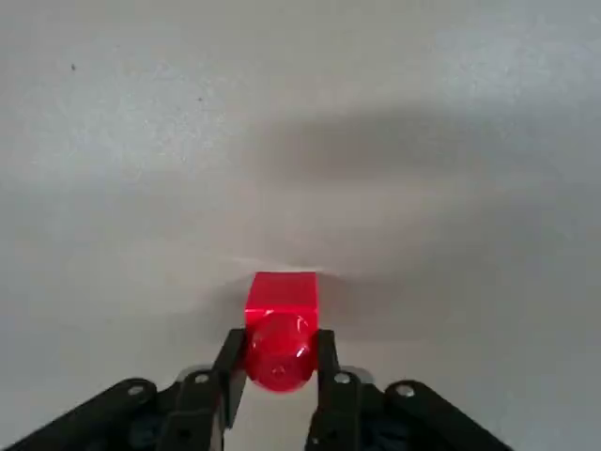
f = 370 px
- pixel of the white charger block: White charger block not found.
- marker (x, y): Not in frame.
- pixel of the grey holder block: Not in this picture.
- the held red block real width: 2.7 centimeters.
